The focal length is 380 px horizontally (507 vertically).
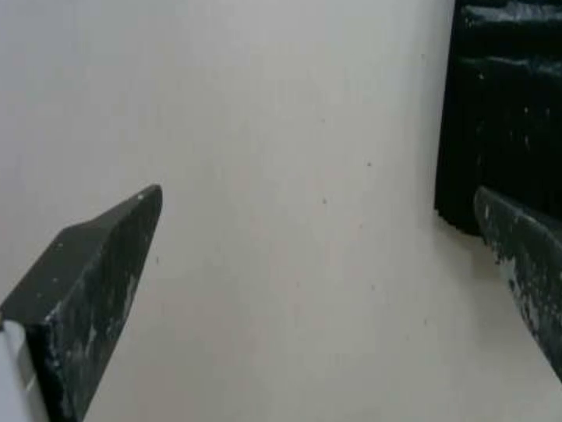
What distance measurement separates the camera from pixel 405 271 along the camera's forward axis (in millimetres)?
530

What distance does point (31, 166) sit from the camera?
1.960ft

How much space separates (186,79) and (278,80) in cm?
13.2

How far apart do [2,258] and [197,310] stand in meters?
0.340

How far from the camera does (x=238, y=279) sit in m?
0.576

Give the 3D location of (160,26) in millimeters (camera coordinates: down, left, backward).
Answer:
(-194, 169, -530)

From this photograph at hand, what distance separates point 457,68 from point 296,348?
0.365 meters

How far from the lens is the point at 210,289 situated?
1.924ft

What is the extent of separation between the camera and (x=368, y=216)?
526mm

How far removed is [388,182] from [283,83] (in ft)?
0.575

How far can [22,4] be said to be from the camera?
0.554 metres

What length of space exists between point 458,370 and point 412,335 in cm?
7.5

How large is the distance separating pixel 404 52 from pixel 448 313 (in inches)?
10.86

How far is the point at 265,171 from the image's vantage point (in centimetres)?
54.0

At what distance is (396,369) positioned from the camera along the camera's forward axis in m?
0.557

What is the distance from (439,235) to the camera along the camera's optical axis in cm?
51.3

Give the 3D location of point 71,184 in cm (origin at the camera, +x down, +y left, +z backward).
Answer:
(-3.1, 32.6, -59.2)

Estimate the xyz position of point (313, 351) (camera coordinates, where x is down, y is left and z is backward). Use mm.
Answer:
(158, -50, -575)
